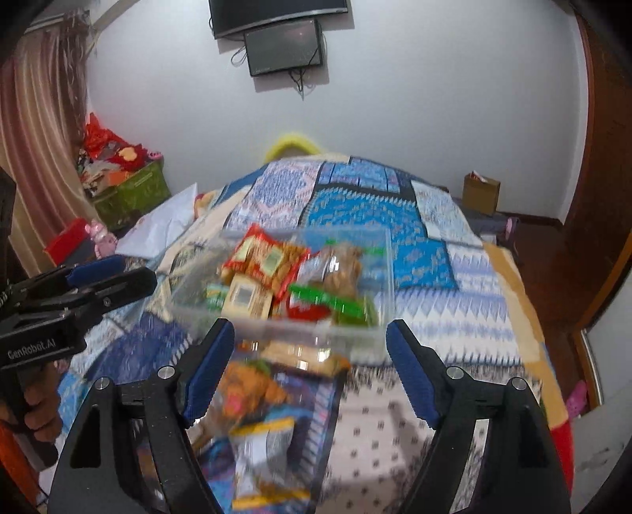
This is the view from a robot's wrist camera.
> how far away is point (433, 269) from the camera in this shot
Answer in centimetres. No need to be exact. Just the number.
33
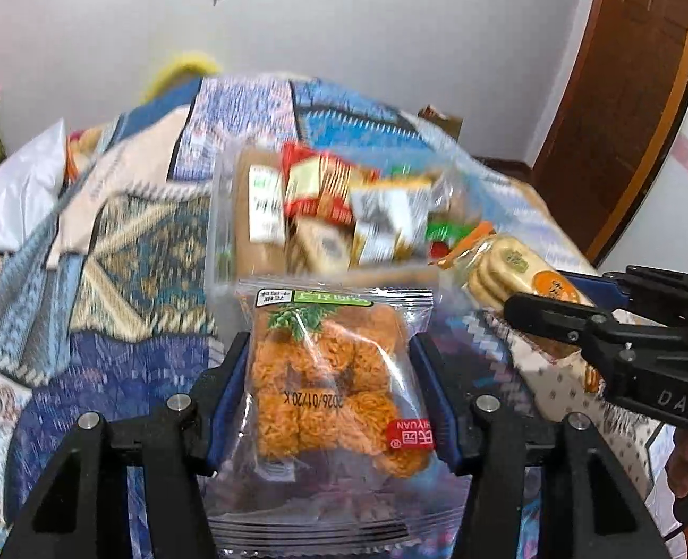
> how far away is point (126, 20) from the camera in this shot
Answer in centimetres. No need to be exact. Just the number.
73
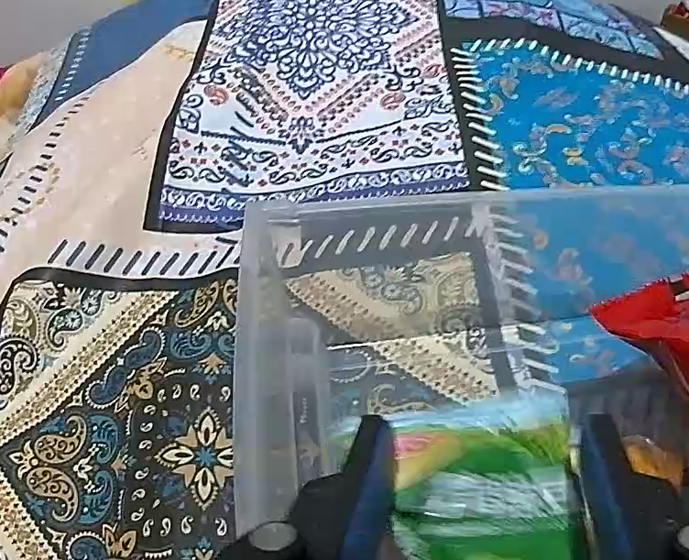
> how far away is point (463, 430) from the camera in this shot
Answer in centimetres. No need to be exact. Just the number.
12
